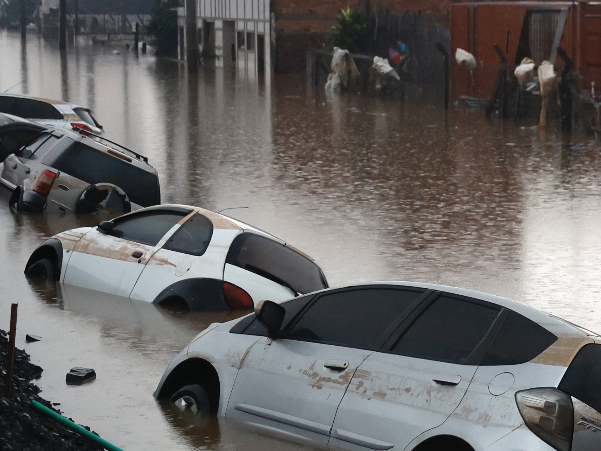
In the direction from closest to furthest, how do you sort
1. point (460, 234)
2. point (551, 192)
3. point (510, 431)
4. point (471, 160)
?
1. point (510, 431)
2. point (460, 234)
3. point (551, 192)
4. point (471, 160)

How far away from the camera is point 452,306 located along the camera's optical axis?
31.3 ft

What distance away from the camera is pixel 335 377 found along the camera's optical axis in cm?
985

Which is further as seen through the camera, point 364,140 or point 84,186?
point 364,140

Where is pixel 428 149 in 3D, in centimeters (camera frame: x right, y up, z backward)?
(321, 189, -3411)

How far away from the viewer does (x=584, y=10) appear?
4182 centimetres

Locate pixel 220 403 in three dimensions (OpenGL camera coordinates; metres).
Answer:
(-0.64, -1.41, -10.67)

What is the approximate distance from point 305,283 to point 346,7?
56134 millimetres

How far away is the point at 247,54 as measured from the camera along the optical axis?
7550 centimetres

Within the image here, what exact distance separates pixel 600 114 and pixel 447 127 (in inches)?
192

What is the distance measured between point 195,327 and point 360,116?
30.9 meters

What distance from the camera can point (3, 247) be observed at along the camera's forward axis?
65.3ft

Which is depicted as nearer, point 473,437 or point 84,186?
point 473,437

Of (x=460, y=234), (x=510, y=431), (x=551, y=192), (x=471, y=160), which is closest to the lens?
(x=510, y=431)

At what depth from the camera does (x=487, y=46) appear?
48.1m

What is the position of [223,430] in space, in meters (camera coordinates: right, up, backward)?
(-0.60, -1.61, -10.57)

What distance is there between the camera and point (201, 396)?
10.9 m

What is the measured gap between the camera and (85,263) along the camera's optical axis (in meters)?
16.4

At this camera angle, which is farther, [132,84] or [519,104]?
[132,84]

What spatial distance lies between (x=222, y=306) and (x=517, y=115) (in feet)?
93.9

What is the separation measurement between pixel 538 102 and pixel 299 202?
19.1m

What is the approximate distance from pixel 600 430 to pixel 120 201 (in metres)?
14.0

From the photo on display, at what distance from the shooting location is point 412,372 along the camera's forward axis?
9.36m
